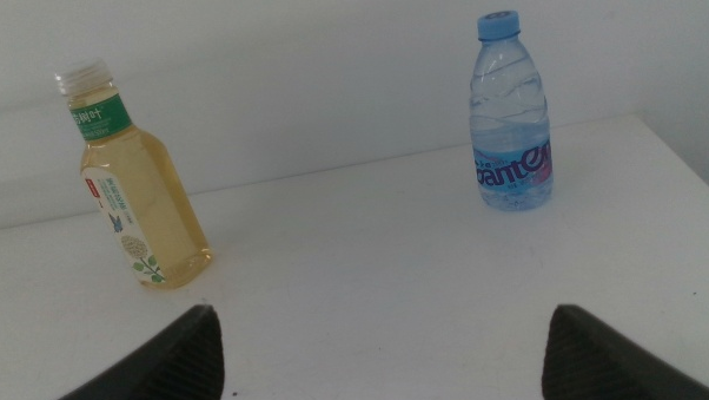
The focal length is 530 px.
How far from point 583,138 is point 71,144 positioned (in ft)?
1.949

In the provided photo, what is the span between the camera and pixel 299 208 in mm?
572

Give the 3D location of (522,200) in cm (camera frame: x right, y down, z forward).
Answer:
(14.3, 0.0, 45.7)

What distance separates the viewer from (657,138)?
52.3 cm

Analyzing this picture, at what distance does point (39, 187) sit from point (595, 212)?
65.4cm

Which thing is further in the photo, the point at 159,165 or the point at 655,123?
the point at 655,123

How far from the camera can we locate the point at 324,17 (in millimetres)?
556

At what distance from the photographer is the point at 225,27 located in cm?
56.9

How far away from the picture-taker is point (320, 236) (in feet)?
1.661

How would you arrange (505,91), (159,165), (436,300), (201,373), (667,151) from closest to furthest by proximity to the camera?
(201,373) < (436,300) < (505,91) < (159,165) < (667,151)

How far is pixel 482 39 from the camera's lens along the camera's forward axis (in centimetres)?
42.5

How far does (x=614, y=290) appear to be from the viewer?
35.2 cm

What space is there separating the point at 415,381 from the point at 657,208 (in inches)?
9.76

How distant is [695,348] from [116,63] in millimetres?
595

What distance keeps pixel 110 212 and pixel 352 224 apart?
0.707 ft

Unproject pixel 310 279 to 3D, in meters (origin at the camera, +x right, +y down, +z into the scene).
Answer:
(-0.037, 0.066, 0.446)

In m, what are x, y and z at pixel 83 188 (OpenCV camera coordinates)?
(-0.349, -0.015, 0.684)

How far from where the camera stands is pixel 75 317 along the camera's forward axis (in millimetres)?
478

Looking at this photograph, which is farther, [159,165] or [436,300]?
[159,165]

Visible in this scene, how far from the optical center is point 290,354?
1.208ft

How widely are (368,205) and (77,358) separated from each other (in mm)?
289

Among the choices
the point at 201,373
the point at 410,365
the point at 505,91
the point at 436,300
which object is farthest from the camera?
the point at 505,91

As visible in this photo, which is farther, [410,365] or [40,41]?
[40,41]
